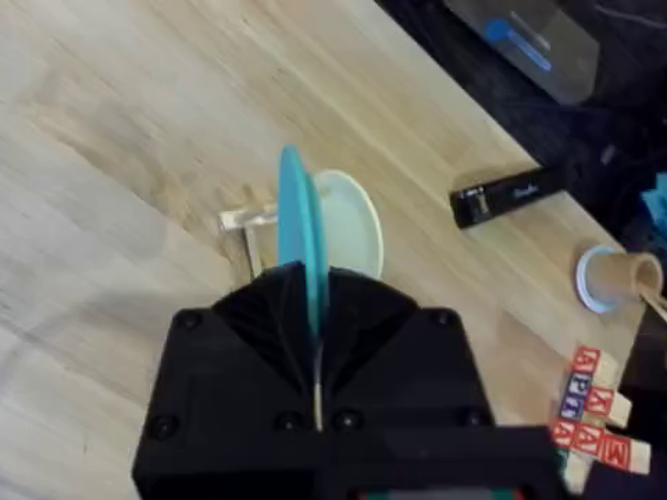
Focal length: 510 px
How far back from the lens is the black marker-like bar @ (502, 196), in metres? 0.522 metres, roughly.
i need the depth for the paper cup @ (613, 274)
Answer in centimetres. It's about 60.2 centimetres away.
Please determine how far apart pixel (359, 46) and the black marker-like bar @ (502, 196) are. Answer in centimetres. Somewhere around 21.2 centimetres.
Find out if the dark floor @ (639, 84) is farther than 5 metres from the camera No
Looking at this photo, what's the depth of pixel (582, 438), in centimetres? Pixel (582, 438) sits about 57.0 centimetres away.
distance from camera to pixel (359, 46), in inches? 20.5 inches or so.
